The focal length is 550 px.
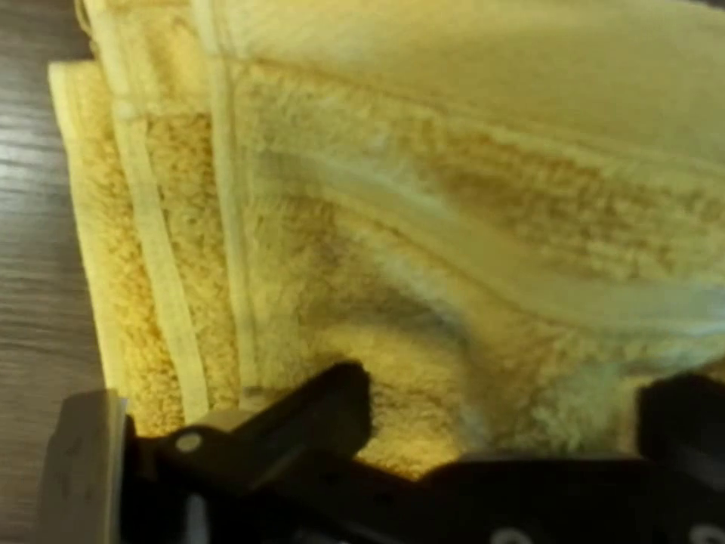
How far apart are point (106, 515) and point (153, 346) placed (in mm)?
58

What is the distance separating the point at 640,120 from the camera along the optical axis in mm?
106

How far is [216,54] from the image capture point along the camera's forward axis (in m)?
0.111

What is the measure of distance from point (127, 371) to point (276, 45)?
0.275 ft

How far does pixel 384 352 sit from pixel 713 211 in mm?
75

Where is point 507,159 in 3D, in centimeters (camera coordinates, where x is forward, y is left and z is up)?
(11.0, -2.9, 2.2)

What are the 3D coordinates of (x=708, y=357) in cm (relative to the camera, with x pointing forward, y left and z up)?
(11.8, -7.6, -1.9)

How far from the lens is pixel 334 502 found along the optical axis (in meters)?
0.079

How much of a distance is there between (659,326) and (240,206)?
0.304 feet

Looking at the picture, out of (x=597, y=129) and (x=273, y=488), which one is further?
(x=597, y=129)

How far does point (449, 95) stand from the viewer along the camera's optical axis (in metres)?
0.109

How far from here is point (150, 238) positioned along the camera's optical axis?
0.407ft

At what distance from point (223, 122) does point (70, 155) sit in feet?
0.108

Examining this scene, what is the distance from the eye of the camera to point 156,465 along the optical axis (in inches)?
3.70

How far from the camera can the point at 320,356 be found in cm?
13.4

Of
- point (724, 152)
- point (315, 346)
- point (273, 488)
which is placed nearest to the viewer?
point (273, 488)

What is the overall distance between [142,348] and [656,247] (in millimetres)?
117

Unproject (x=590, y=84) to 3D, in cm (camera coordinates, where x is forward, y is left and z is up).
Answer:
(10.6, -4.4, 3.7)

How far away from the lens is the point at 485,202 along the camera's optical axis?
0.114 metres

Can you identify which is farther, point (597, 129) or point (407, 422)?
point (407, 422)

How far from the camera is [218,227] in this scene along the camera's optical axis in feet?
0.405

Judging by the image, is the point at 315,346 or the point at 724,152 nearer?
the point at 724,152

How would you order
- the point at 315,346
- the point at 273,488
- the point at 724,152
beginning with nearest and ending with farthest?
1. the point at 273,488
2. the point at 724,152
3. the point at 315,346
